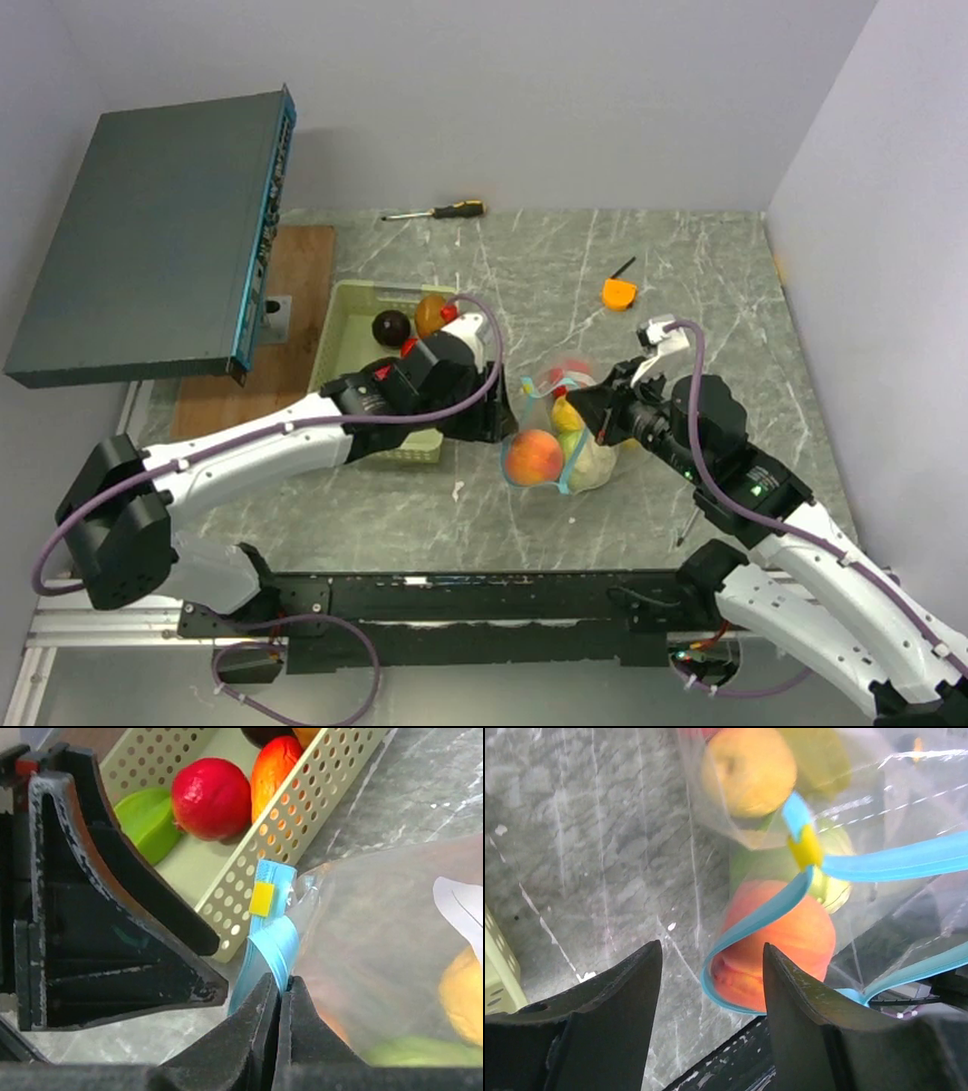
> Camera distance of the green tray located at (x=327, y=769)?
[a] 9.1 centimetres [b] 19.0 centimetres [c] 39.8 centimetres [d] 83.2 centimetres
[c] 39.8 centimetres
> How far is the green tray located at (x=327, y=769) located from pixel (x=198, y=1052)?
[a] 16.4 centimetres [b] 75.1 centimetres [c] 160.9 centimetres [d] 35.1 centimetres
[d] 35.1 centimetres
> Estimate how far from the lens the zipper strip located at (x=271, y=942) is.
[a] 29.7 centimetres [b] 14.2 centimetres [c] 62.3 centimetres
[b] 14.2 centimetres
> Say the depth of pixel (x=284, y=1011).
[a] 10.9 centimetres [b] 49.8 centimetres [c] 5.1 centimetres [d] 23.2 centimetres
[a] 10.9 centimetres
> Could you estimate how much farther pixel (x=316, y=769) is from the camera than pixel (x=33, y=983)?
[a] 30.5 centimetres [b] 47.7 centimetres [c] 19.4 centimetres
[c] 19.4 centimetres
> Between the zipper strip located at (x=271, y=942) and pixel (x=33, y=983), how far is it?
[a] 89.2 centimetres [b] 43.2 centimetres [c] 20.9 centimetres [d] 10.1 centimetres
[d] 10.1 centimetres
